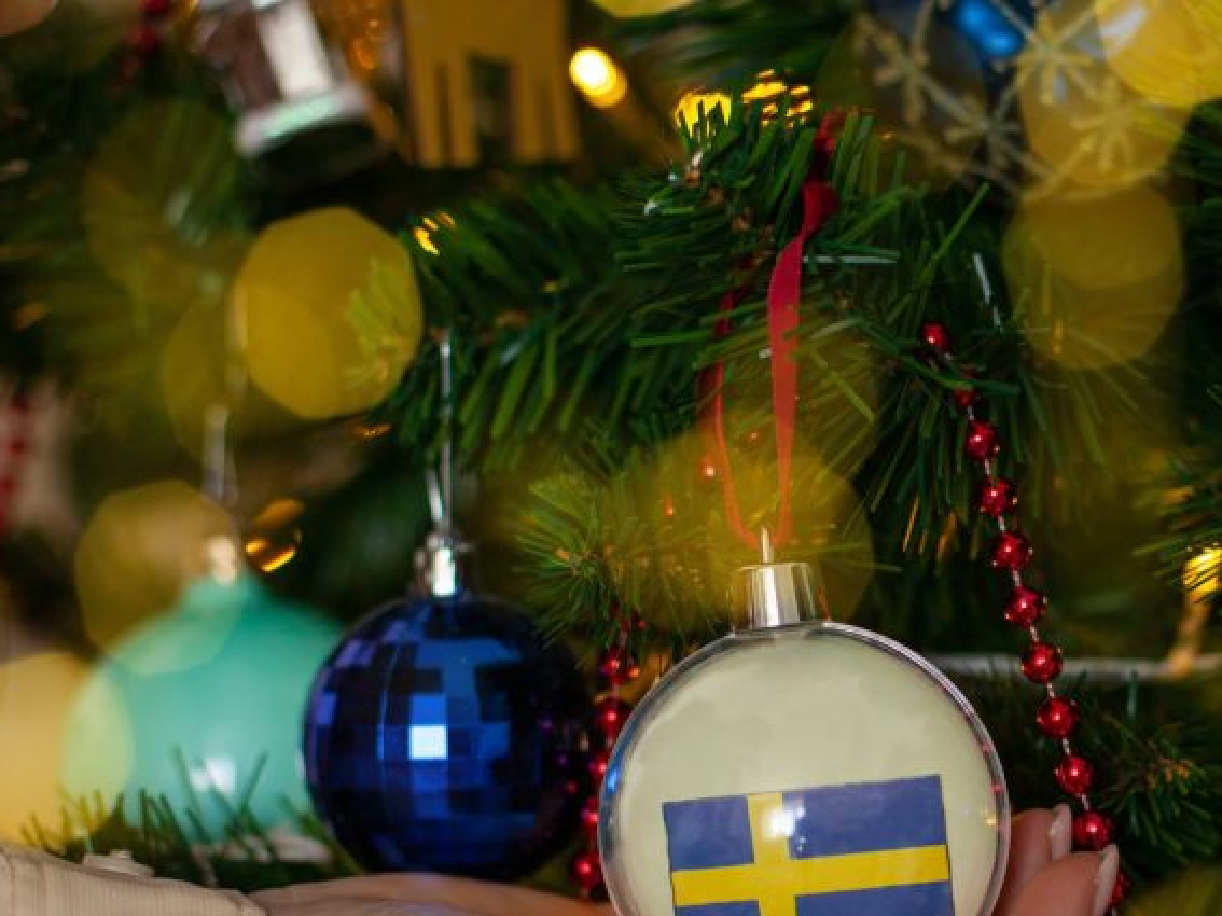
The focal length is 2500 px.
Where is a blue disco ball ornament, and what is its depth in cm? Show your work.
Position in the image: (447, 740)
Edge pixels: (348, 634), (554, 852)
Span in the image = √((554 − 348)² + (852 − 634)²) = 300 px
True span ≈ 6.8 cm
Distance from the camera = focal length × true span / span in the image = 2500 × 6.8 / 300 = 56.7 cm
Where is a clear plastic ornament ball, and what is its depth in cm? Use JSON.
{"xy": [802, 811], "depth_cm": 50.4}
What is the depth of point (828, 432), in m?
0.518
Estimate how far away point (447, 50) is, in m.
0.630
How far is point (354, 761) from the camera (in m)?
0.566
